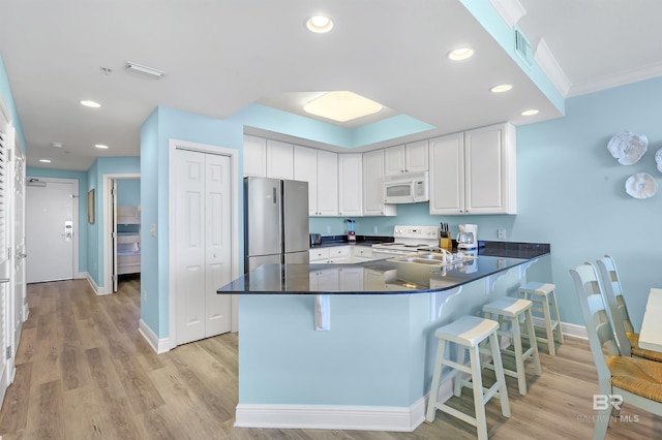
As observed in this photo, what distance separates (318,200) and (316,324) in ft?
9.51

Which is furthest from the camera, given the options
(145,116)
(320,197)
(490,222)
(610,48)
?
(320,197)

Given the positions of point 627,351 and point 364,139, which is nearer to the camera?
point 627,351

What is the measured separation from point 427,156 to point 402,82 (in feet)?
6.20

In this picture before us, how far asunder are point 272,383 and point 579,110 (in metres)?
3.74

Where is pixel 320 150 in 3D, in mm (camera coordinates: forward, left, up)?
(4727, 158, 1017)

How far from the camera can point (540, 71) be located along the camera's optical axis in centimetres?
273

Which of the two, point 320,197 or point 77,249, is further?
point 77,249

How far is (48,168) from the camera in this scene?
6434 mm

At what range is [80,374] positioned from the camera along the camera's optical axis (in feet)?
8.66

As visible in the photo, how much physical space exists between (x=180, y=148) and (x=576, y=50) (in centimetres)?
354

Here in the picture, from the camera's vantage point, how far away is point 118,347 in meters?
3.18

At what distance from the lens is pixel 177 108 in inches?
120

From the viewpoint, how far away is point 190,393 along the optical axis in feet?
7.59

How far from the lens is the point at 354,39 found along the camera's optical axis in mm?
1857

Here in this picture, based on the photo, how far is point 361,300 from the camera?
1.91 meters

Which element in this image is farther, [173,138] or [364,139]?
[364,139]

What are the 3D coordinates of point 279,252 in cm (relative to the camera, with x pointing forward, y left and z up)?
(379, 60, -38)

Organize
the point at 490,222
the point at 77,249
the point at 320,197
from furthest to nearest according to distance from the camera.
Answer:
the point at 77,249 → the point at 320,197 → the point at 490,222

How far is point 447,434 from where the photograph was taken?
71.8 inches

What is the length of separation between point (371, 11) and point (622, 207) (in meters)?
3.01

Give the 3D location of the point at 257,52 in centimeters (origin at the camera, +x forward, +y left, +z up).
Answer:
(201, 46, 104)

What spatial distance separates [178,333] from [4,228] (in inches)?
61.8
